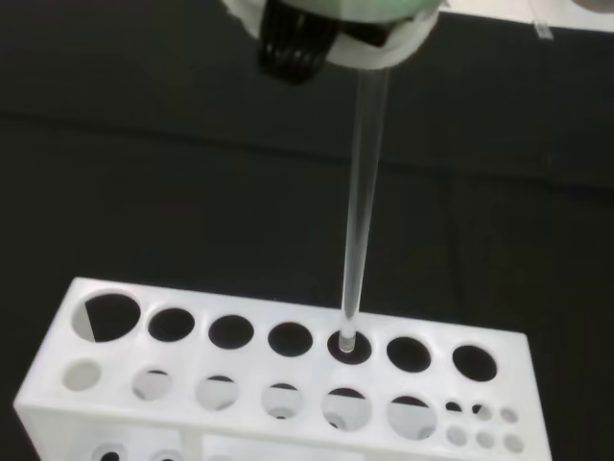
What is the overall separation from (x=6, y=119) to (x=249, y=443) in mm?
366

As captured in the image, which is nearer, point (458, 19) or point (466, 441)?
point (466, 441)

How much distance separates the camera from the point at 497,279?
43.8cm

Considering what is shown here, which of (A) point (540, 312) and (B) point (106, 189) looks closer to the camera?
(A) point (540, 312)

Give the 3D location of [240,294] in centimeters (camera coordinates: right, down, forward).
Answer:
(-4.8, 4.4, 40.4)

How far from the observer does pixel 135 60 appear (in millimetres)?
603

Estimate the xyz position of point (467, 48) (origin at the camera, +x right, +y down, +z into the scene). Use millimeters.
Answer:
(186, -216, 696)

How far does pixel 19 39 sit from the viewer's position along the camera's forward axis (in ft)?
1.992

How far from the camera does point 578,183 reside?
53.1cm

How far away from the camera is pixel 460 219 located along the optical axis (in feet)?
1.579

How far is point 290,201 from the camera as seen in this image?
47.6 centimetres

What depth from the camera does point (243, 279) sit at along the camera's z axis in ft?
1.359

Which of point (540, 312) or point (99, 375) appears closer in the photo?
point (99, 375)

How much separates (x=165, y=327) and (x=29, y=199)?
22.3 centimetres

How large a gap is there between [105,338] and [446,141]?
0.353 meters

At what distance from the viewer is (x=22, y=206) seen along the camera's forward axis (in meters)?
0.441
